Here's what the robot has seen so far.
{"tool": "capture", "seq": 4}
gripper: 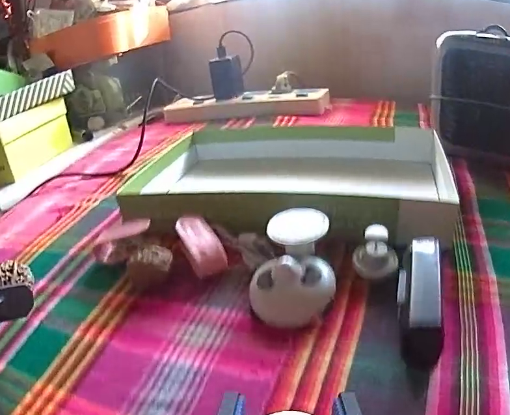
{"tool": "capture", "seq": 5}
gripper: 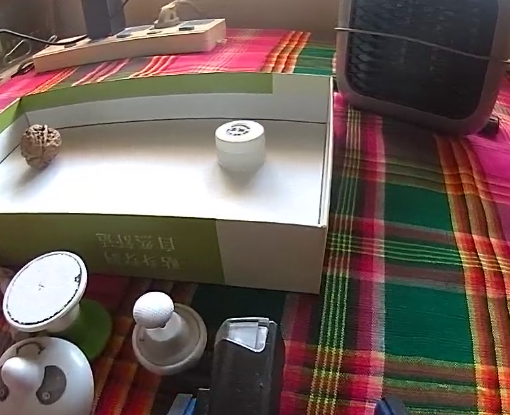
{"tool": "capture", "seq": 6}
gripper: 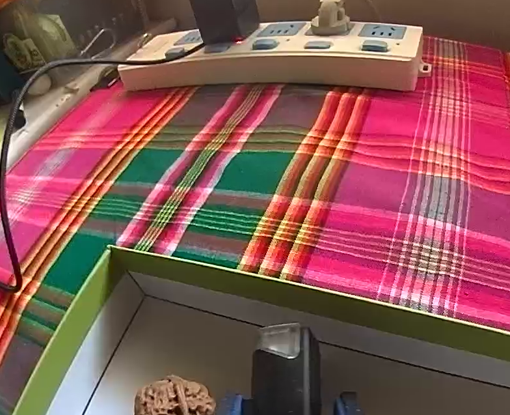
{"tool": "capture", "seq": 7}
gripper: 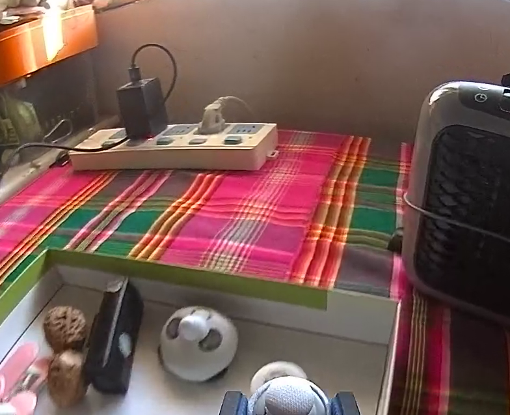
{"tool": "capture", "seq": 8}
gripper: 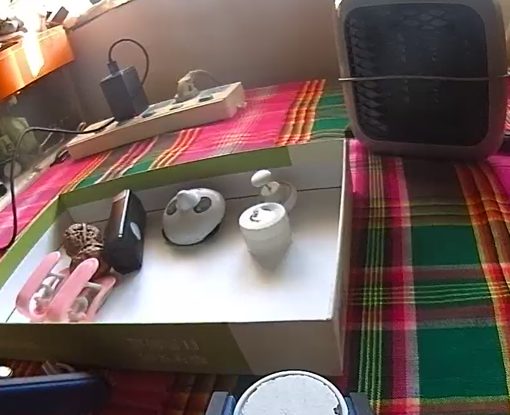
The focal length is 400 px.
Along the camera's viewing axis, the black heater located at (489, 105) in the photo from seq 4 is 12.7 inches out.
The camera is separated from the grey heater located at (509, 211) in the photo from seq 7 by 6.7 inches.
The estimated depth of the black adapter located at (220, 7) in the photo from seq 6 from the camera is 11.3 inches.
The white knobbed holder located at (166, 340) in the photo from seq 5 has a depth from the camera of 4.7 inches.
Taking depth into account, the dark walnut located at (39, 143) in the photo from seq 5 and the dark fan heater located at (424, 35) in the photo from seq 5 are 9.8 inches apart.
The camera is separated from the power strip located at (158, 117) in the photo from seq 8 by 19.0 inches.
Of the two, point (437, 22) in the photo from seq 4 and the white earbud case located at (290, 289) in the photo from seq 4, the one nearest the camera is the white earbud case located at (290, 289) in the photo from seq 4.
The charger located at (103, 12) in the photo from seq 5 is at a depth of 17.2 inches.
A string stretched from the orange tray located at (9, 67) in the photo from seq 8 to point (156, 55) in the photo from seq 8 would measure 9.7 inches.
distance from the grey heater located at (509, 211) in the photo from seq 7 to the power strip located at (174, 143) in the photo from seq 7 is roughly 13.3 inches
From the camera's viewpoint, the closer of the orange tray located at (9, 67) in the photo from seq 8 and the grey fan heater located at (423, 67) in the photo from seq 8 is the grey fan heater.
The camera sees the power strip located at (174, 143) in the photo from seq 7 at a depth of 16.8 inches.
